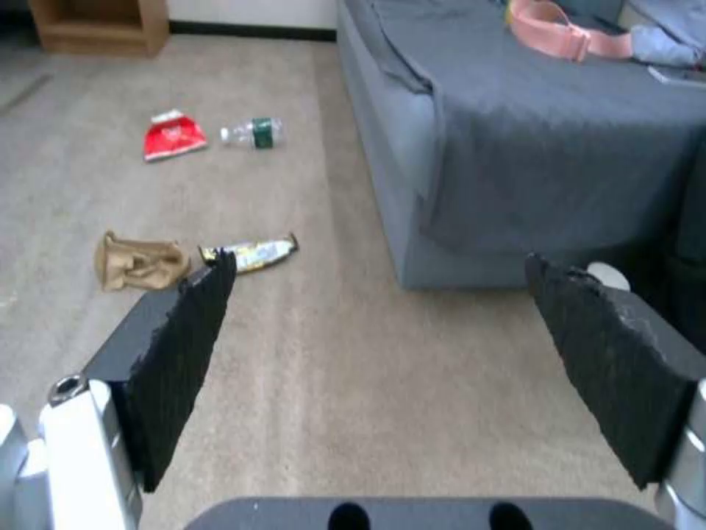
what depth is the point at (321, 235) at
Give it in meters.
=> approx. 0.841 m
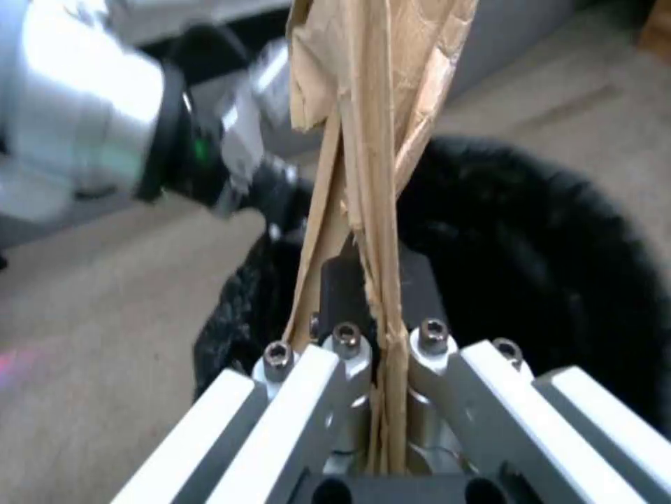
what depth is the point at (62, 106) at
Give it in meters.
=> approx. 0.169 m
